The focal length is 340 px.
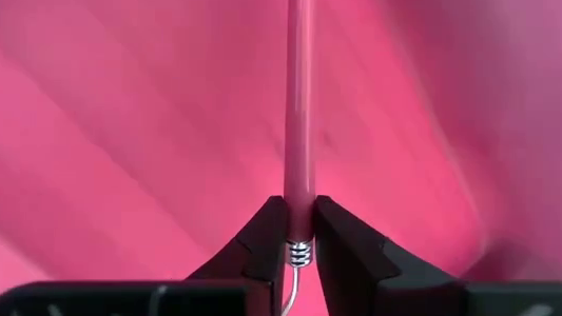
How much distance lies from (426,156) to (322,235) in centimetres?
9.6

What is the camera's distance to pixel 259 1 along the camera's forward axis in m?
0.124

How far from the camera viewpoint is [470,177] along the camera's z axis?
171 millimetres

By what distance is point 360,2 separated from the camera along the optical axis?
13.2 centimetres

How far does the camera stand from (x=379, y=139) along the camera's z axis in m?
0.154

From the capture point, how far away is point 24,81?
108 mm

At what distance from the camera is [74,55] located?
11.0 centimetres

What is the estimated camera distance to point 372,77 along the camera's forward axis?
0.471 feet

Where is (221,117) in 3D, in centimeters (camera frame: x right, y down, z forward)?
(-2.3, -1.6, 13.1)

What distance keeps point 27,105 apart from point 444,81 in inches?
6.16

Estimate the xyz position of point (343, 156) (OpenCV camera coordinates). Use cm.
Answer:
(2.7, -0.1, 15.0)

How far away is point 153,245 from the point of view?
13.7 cm

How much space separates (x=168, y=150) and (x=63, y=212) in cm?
4.4

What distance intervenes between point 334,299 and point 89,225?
96mm

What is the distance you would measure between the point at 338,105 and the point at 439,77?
0.044 metres

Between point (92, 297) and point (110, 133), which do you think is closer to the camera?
point (92, 297)

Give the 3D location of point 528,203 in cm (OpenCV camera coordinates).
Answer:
(10.8, 2.0, 15.2)

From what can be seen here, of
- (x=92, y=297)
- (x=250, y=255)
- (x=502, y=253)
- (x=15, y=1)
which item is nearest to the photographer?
(x=92, y=297)

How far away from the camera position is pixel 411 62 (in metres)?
0.145

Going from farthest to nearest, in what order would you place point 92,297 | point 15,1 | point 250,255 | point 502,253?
point 502,253 → point 15,1 → point 250,255 → point 92,297

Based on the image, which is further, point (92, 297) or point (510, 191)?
point (510, 191)

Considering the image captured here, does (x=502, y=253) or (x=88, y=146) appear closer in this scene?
(x=88, y=146)
